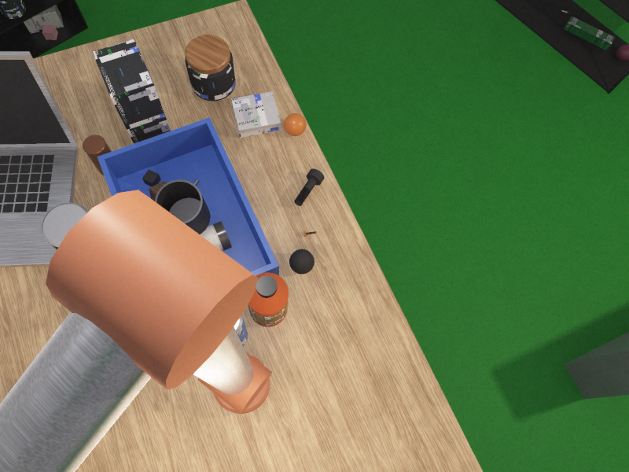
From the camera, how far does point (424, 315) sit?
1.683 meters

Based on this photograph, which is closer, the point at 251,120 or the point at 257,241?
the point at 257,241

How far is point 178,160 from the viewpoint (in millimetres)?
942

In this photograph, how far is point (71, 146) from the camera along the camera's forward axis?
0.928m

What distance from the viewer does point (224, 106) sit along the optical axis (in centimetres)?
99.3

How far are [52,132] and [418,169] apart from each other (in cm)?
129.8

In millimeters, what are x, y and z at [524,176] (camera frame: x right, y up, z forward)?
(780, 221, 1896)

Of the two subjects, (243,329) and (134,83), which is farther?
(134,83)

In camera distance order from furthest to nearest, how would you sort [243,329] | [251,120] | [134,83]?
1. [251,120]
2. [134,83]
3. [243,329]

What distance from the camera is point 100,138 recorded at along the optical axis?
0.860 m

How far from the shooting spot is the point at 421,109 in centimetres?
197.2

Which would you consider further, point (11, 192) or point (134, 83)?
point (11, 192)

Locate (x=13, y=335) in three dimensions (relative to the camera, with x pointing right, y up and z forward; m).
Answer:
(-0.482, -0.159, 0.816)

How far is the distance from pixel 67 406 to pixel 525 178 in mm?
1909

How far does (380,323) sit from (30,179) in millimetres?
662

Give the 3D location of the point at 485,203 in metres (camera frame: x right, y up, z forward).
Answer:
(0.620, 0.118, 1.846)

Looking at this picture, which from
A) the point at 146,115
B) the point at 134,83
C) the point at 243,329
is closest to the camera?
the point at 243,329

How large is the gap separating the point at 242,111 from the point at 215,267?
2.546ft

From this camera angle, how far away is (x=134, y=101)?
32.82 inches

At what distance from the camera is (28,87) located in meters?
0.803

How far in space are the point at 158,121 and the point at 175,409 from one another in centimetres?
49.0

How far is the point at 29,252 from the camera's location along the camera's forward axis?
0.853 meters

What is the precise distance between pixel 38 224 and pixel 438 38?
1.767m
